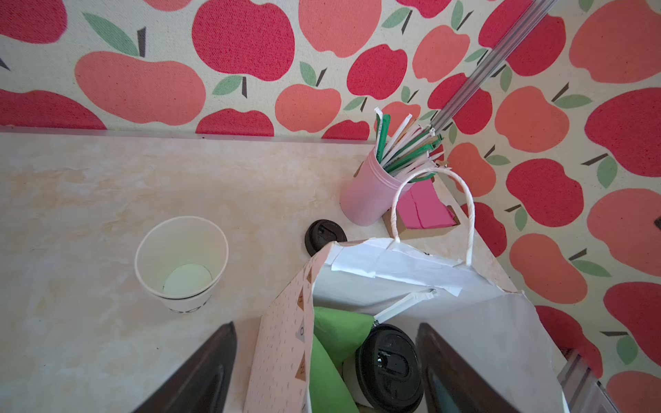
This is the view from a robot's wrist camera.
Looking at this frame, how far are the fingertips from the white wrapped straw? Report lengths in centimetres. 21.0 cm
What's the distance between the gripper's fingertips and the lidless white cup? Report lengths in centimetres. 31.2 cm
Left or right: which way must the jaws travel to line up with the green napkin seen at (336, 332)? right
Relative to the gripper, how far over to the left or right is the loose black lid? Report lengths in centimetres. 0.4 cm left
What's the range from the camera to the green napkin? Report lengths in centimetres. 26.6 cm
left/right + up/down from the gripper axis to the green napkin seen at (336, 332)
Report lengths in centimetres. 1.2 cm right, 15.7 cm down
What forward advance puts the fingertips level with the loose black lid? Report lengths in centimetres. 32.1 cm
